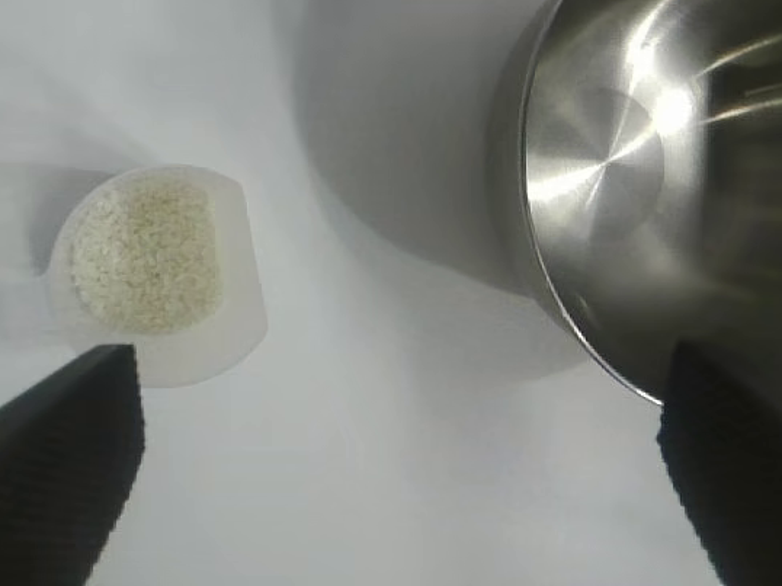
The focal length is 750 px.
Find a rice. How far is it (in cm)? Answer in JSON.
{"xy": [144, 243], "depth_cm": 29.3}
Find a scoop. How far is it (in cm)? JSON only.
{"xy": [186, 356], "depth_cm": 29.1}
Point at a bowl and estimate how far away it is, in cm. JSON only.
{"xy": [678, 141], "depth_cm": 38.0}
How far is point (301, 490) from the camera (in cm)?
34.4
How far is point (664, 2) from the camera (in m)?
0.344
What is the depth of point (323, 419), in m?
0.347
